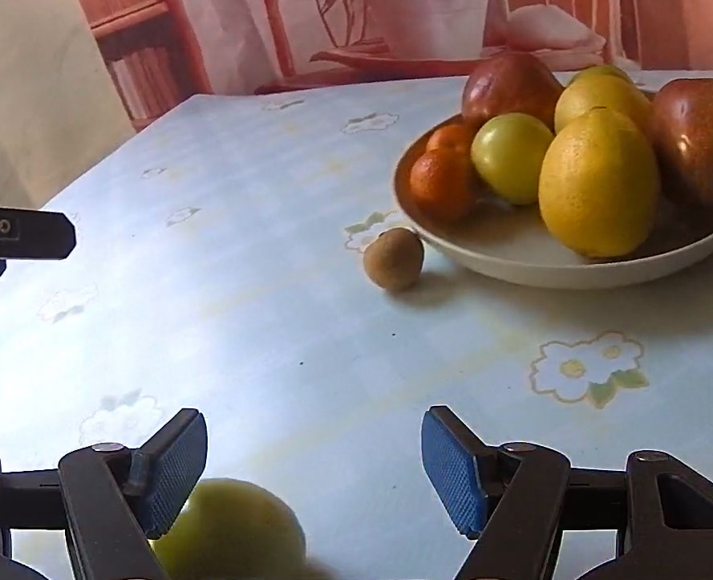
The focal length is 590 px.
Tell me the distance between the camera and the surface at (70, 302). No need to be exact. Answer: It's about 35 cm away.
camera to the surface at (495, 189) distance pls
No need to be exact. Answer: 29 cm, roughly.
The surface at (18, 43) and the surface at (3, 346): distance? No need to be exact. Answer: Looks like 81 cm.
